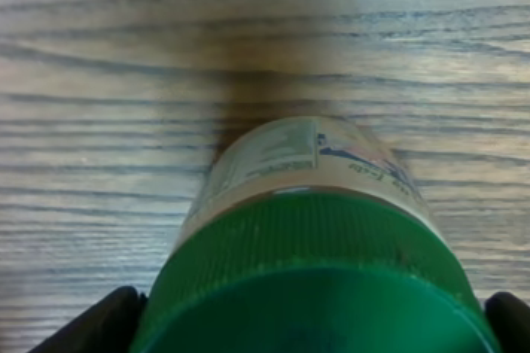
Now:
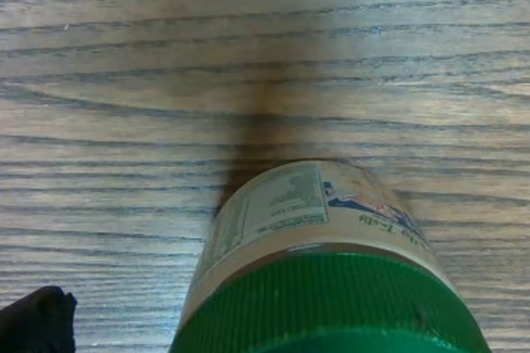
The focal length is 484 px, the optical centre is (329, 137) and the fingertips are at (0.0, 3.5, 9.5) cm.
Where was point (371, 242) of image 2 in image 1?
[359, 187]
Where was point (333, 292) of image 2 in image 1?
[314, 229]
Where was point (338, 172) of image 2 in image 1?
[334, 126]
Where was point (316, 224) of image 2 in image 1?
[304, 169]
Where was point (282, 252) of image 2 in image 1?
[267, 193]
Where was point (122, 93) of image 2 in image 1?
[116, 49]
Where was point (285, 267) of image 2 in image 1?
[268, 206]
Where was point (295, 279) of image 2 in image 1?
[277, 216]
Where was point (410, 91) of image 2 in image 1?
[408, 47]
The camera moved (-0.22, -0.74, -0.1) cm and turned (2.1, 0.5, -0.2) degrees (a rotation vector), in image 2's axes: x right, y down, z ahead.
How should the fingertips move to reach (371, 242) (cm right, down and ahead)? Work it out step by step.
In image 1: (359, 187)
Lens distortion: small
Without the rotation = (359, 187) rotated by (-2.1, -0.5, 0.2) degrees = (355, 205)
Shift in y = 205 - 242 = -37 px
Pixels from centre = 205 - 137 = 68 px
Depth = (focal length × move down - pixels from centre × move ahead) / shift = (484 × (-0.74) - 68 × (-0.1)) / (-37) = (-358.16 - (-6.8)) / (-37) = -351.36 / (-37) = 9.5 cm
Right of the camera = (x - centre x) × depth / focal length = (371 - 329) × 9.5 / 484 = 0.8 cm
Down from the camera = (y - centre y) × depth / focal length = (242 - 137) × 9.5 / 484 = 2.1 cm
Offset = (right, down, depth) - fingertips = (0.8, 2.1, 9.5) - (0.0, 3.5, 9.5) = (0.8, -1.4, 0.0) cm
Between the fingers? maybe
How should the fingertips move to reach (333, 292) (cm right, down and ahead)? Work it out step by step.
In image 1: (314, 229)
Lens distortion: small
Without the rotation = (314, 229) rotated by (-2.1, -0.5, 0.2) degrees = (309, 247)
Shift in y = 247 - 292 = -45 px
Pixels from centre = 247 - 137 = 110 px
Depth = (focal length × move down - pixels from centre × move ahead) / shift = (484 × (-0.74) - 110 × (-0.1)) / (-45) = (-358.16 - (-11)) / (-45) = -347.16 / (-45) = 7.7 cm
Right of the camera = (x - centre x) × depth / focal length = (333 - 329) × 7.7 / 484 = 0.1 cm
Down from the camera = (y - centre y) × depth / focal length = (292 - 137) × 7.7 / 484 = 2.5 cm
Offset = (right, down, depth) - fingertips = (0.1, 2.5, 7.7) - (0.0, 3.5, 9.5) = (0.1, -1.0, -1.8) cm
Between the fingers? maybe
